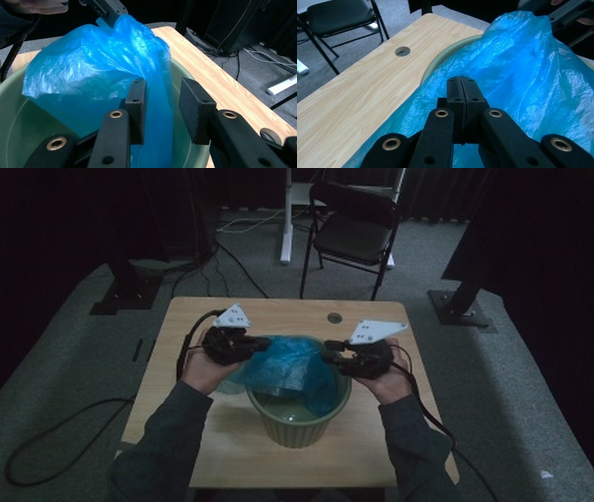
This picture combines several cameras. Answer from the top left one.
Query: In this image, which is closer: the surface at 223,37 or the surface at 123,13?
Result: The surface at 123,13
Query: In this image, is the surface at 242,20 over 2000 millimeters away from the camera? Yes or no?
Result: No
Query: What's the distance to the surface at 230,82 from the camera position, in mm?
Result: 489 millimeters
